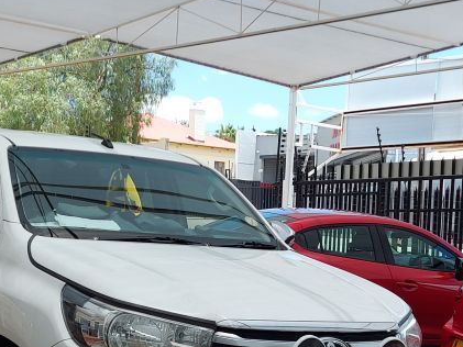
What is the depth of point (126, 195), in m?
5.363
